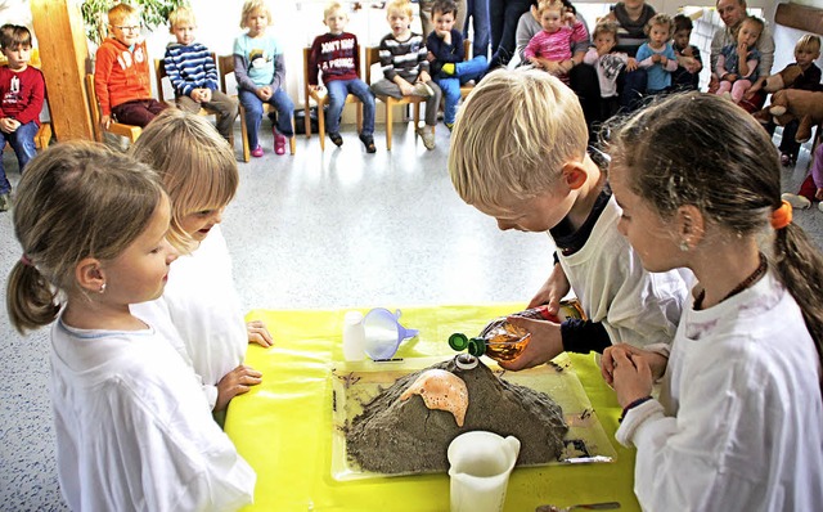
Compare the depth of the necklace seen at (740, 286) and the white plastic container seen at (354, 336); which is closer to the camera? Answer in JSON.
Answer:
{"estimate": "necklace"}
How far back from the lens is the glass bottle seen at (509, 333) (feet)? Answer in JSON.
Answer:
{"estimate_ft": 6.0}
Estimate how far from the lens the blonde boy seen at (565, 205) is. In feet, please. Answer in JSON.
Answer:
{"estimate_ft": 5.4}
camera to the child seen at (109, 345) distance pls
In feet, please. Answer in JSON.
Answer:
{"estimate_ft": 4.7}
